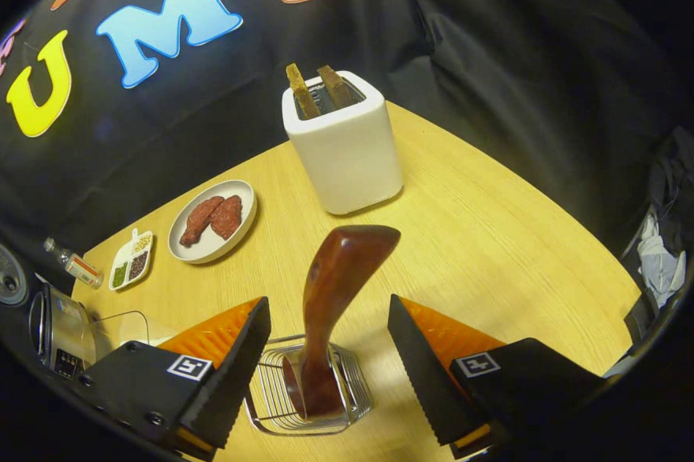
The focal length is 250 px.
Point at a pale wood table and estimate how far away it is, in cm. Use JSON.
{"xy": [491, 239], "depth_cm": 26.1}
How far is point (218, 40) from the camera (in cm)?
49.1
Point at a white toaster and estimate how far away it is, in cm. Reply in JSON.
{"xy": [345, 148], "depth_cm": 28.8}
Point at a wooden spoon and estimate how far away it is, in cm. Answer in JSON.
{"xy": [333, 302], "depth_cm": 9.7}
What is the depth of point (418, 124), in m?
0.491
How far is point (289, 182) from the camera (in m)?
0.489
